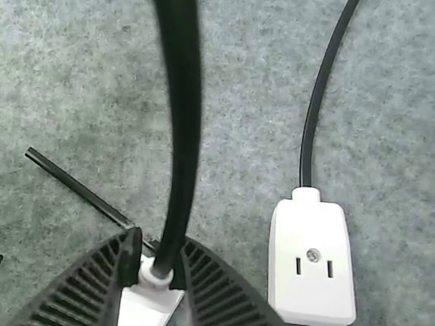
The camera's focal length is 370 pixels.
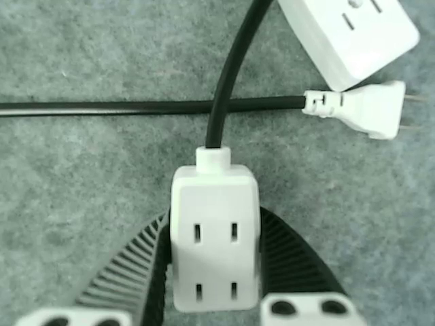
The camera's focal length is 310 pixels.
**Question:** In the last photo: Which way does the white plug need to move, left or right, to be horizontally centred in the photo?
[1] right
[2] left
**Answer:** [2] left

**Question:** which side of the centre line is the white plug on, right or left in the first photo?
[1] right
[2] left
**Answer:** [1] right

